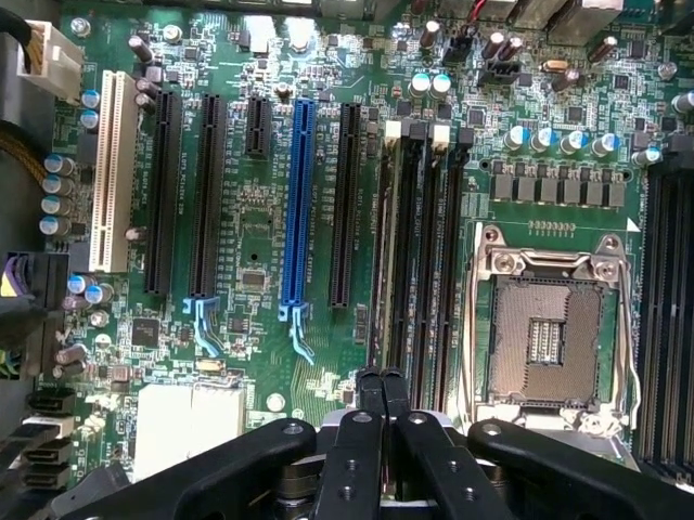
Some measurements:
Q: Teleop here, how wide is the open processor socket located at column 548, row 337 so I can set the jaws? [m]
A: 0.076 metres
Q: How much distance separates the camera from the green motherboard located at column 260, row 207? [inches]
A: 7.7 inches
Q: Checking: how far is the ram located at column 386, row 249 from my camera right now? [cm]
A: 19.3 centimetres
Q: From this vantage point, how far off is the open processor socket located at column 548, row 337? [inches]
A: 7.6 inches
